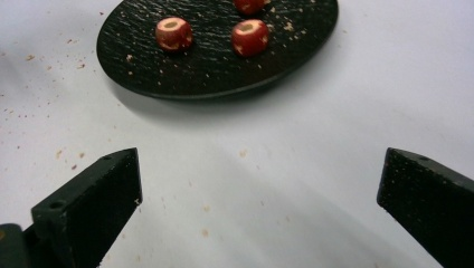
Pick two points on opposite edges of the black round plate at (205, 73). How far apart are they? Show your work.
Real size ≈ 17.6 cm
Edge pixels: (97, 49), (318, 49)
Size in pixels = 318 − 97 = 221 px
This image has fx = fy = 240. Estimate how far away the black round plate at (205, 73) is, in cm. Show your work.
Distance from the camera = focal length × real size ÷ size in pixels = 240 × 17.6 ÷ 221 = 19.1 cm
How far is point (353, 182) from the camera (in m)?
0.134
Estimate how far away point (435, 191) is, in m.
0.067
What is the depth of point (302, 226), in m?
0.124
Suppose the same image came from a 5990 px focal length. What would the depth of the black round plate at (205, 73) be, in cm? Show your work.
Distance from the camera = focal length × real size ÷ size in pixels = 5990 × 17.6 ÷ 221 = 477.0 cm
